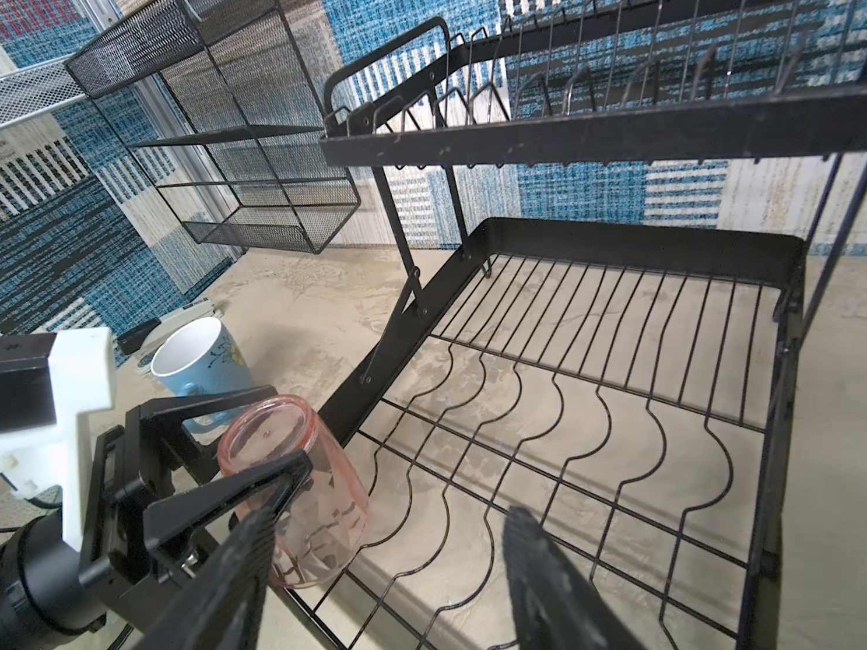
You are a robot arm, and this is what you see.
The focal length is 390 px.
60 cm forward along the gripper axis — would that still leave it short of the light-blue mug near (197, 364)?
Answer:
No.
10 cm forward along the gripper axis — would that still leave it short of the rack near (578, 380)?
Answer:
Yes.
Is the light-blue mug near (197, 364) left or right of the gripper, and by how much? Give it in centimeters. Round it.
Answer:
20 cm left.
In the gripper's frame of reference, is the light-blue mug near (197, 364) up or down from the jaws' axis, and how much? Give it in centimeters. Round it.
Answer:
14 cm down.
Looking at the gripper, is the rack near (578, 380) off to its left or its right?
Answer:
Right.
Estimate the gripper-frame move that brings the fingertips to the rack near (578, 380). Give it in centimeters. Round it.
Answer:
17 cm right, then 12 cm down, then 23 cm forward.
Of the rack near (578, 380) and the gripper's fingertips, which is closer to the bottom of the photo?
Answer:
The gripper's fingertips.
